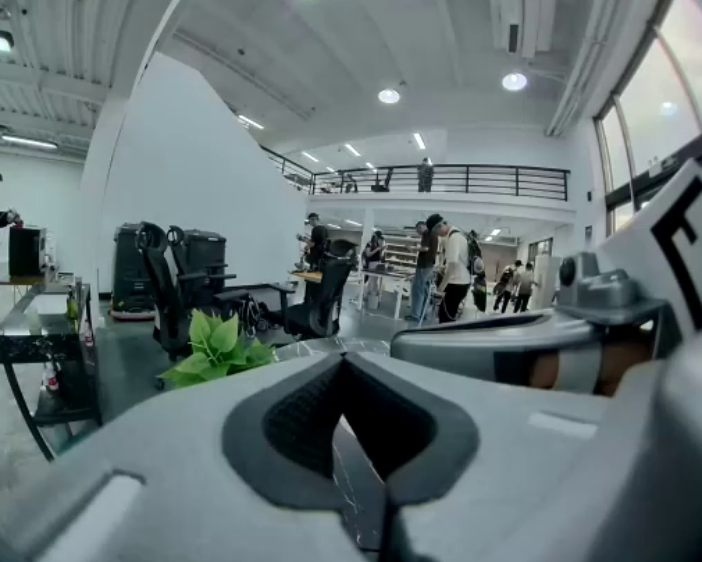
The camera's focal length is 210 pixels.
- the plant at <216, 351> distance from viewpoint: 28 centimetres
- depth of pixel <177, 95>: 171 centimetres
- pixel <237, 185> compared to pixel <163, 178>, nearer: pixel <163, 178>
- sensor-to-pixel <310, 73> distance: 416 centimetres
- pixel <445, 199> depth from viewpoint: 492 centimetres
